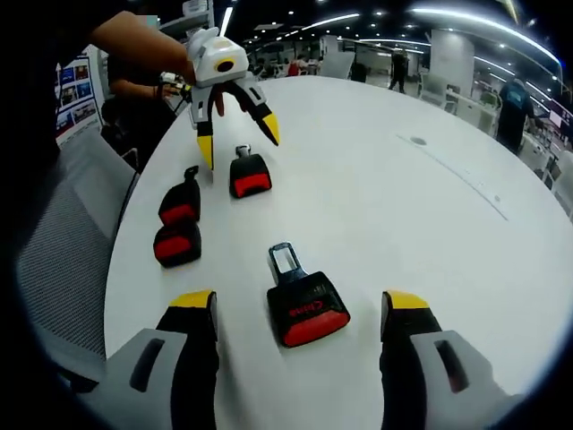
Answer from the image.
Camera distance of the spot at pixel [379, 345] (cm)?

10.7 centimetres.

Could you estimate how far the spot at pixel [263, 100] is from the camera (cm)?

24.3 centimetres.

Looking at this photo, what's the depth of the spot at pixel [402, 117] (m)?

0.467 metres.

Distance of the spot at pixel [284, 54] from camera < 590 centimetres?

Yes.

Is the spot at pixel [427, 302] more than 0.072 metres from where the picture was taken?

Yes.

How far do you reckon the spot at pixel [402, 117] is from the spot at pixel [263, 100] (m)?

0.466 metres.

